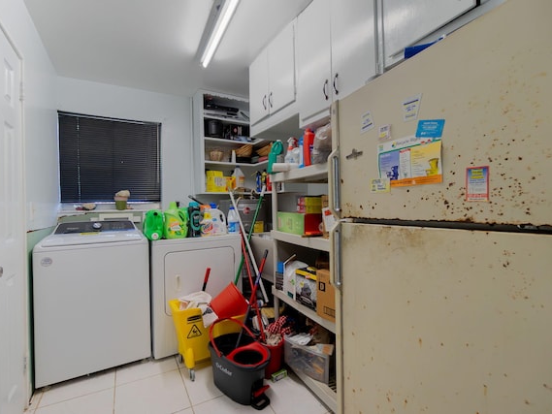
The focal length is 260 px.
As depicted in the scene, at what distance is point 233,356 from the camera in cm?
168

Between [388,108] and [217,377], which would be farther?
[217,377]

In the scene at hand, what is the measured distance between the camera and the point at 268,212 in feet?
10.7

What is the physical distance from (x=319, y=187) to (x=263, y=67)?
127 centimetres

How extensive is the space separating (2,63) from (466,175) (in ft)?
6.62

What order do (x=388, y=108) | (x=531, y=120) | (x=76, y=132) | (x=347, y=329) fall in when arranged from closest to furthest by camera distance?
(x=531, y=120) < (x=388, y=108) < (x=347, y=329) < (x=76, y=132)

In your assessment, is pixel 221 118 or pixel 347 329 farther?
pixel 221 118

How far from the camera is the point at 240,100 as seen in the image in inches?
135

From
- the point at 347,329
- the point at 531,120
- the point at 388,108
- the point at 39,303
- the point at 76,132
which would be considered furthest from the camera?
the point at 76,132

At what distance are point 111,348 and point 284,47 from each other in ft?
8.64

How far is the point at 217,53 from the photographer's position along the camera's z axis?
2.46m

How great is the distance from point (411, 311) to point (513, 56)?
0.73 metres

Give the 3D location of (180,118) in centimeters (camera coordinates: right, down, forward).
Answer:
(-127, -118, 344)

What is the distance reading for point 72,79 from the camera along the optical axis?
2828 millimetres

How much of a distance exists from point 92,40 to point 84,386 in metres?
2.71

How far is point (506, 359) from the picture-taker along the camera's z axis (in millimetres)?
641

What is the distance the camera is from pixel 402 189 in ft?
2.93

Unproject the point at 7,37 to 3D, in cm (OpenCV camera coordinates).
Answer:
(-139, -88, 130)

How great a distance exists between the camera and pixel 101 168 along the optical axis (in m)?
3.04

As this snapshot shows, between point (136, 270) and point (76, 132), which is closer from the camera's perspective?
point (136, 270)

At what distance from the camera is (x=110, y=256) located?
182cm

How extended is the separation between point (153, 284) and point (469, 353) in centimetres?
193

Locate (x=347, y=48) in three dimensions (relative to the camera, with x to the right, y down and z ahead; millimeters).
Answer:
(427, -946, 1581)
